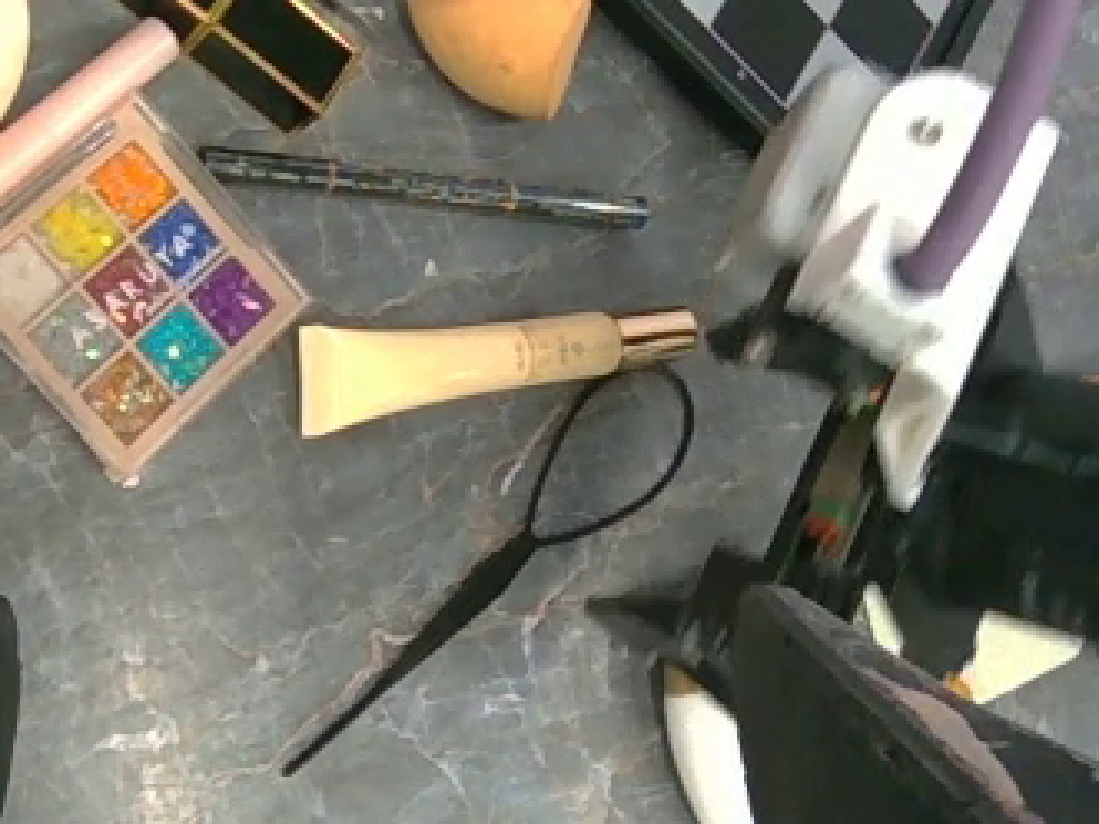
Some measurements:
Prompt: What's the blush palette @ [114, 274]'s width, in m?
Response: 0.07 meters

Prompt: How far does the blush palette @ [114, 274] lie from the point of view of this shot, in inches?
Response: 14 inches

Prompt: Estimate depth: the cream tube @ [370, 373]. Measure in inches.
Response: 15 inches

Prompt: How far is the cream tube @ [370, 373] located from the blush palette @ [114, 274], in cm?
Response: 7 centimeters

